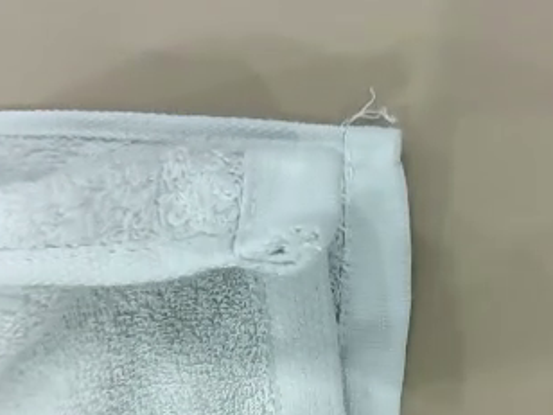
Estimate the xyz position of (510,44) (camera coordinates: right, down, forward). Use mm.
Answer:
(55, -40, 146)

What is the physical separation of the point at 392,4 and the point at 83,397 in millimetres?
140

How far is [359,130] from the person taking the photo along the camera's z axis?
15.7cm

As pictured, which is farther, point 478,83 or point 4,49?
point 4,49

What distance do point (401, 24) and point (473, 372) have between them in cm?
9.2

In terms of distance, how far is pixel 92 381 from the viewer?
0.183 metres

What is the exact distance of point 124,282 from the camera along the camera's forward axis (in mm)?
174

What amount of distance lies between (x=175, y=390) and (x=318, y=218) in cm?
6.5

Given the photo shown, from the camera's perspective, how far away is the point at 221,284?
170 mm

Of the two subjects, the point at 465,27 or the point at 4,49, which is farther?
the point at 4,49

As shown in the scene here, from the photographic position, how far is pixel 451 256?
0.520ft

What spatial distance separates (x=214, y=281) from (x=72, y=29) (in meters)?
0.078

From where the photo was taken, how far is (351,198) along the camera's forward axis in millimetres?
160

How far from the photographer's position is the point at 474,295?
0.159 metres

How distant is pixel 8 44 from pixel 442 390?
154 millimetres

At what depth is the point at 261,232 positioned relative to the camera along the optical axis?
16.6cm

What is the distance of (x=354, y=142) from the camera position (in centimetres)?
15.7

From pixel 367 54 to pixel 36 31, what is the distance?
9.0 cm

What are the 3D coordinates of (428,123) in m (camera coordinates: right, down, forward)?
(0.036, -0.021, 0.154)

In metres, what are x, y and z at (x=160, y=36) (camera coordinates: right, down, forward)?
(-0.030, -0.044, 0.162)

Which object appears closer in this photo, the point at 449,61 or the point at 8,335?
the point at 449,61
